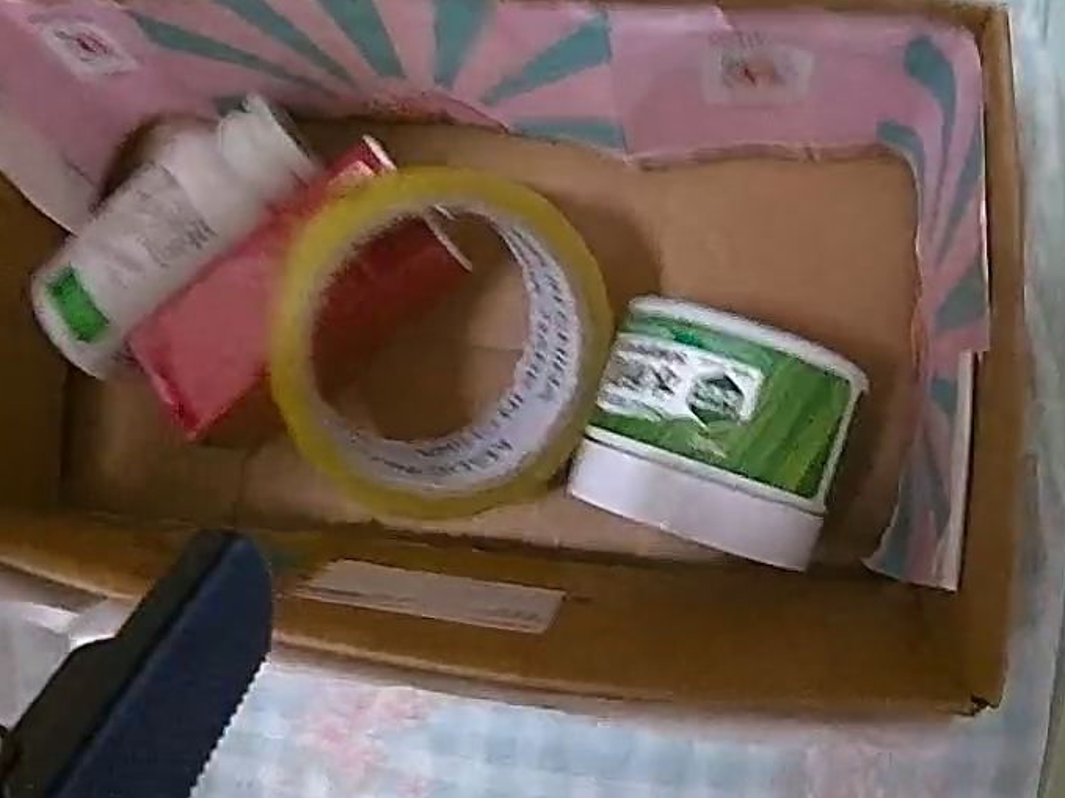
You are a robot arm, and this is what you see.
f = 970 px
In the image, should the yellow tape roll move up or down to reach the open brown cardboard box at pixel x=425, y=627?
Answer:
down
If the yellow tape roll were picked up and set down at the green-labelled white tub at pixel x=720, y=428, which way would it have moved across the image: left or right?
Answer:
right
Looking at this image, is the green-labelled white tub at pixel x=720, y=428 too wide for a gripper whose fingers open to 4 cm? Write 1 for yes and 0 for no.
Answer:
1
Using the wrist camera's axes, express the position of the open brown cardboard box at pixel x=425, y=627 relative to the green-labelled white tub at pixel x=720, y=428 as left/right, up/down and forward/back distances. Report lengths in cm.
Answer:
left by 6.8 / down by 4.4 / back by 2.3
